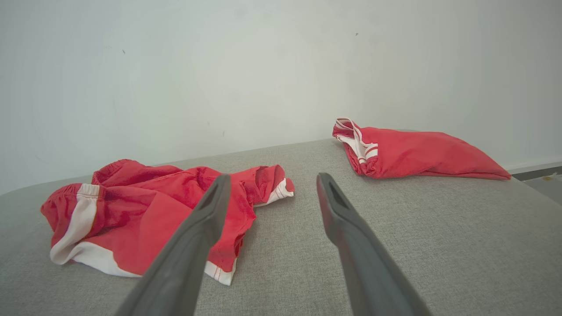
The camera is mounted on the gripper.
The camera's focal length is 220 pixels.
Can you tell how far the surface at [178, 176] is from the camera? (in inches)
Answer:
11.2
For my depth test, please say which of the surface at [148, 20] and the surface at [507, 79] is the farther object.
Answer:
surface at [507, 79]
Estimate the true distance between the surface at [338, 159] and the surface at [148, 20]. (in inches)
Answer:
21.3
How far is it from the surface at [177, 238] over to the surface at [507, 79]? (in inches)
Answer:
35.2
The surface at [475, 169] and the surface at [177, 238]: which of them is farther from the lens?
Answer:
surface at [475, 169]
